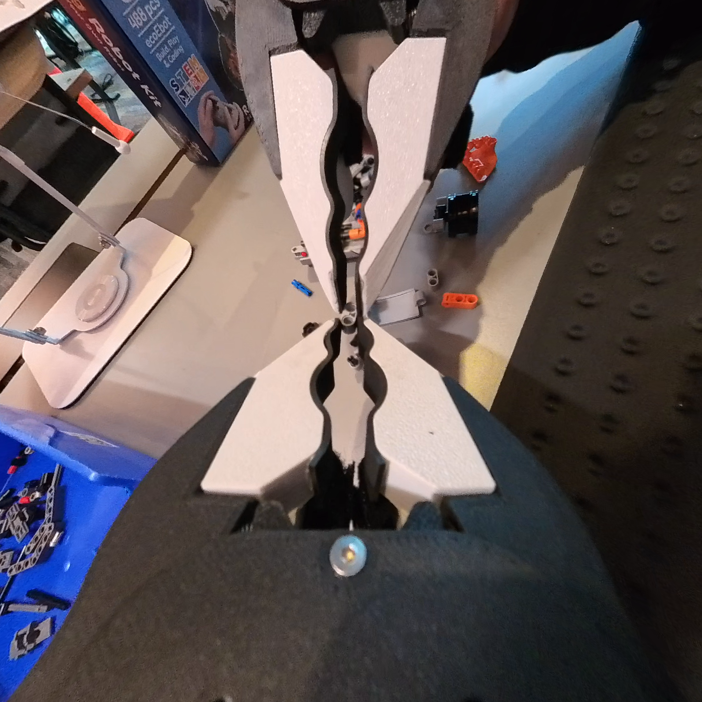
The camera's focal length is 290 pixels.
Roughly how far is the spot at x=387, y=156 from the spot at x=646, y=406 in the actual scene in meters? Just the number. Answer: 0.164
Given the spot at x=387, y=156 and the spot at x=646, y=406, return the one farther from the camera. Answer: spot at x=646, y=406
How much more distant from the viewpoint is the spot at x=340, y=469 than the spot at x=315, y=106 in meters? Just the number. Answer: 0.079
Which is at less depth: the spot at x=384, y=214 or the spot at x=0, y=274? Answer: spot at x=384, y=214
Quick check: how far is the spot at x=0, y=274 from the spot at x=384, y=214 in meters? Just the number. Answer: 3.696
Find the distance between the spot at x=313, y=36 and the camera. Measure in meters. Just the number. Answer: 0.105
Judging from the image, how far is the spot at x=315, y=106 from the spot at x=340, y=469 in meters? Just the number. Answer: 0.188
